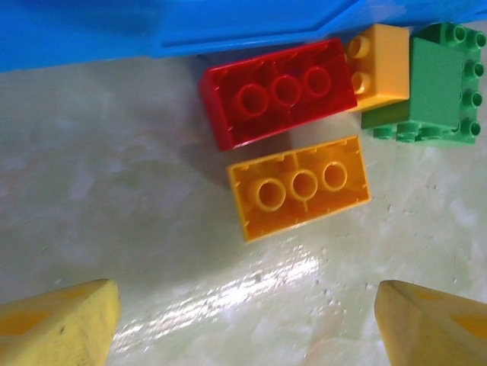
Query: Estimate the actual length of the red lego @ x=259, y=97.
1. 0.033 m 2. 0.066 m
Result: 2. 0.066 m
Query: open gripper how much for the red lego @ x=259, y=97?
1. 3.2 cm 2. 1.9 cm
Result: 1. 3.2 cm
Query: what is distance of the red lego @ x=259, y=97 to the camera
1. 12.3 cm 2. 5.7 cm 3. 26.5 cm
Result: 1. 12.3 cm
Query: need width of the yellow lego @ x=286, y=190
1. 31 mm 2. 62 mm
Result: 1. 31 mm
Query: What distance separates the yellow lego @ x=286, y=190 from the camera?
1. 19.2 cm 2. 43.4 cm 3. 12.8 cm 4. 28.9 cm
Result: 3. 12.8 cm
